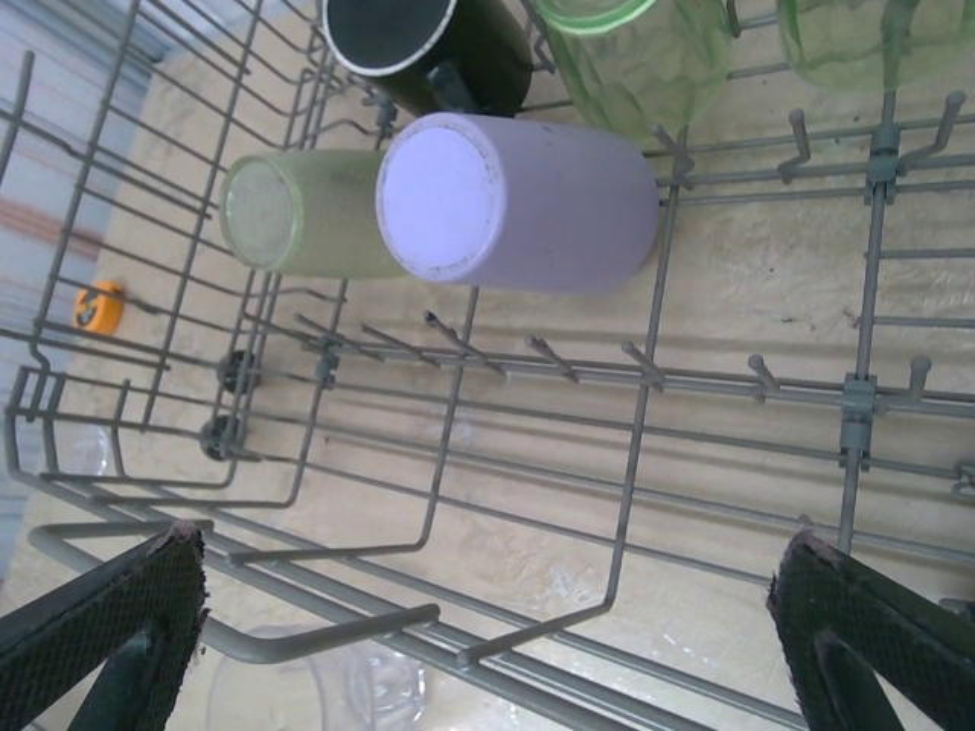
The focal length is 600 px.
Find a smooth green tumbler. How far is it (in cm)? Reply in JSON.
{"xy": [299, 206], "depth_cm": 28.6}
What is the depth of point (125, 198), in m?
0.688
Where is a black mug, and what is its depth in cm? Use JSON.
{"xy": [437, 54], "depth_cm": 28.3}
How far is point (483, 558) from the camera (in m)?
0.346
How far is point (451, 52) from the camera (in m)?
0.288
